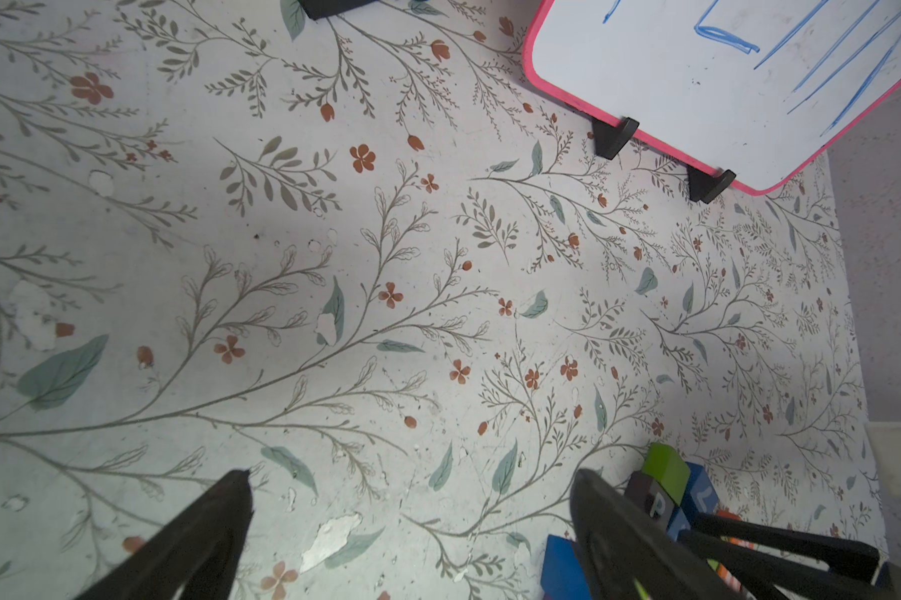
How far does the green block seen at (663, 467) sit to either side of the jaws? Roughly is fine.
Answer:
Right: 18 centimetres.
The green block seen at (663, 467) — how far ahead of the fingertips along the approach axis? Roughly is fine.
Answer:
11 centimetres.
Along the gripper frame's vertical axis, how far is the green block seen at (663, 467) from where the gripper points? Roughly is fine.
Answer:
Down: 14 centimetres.
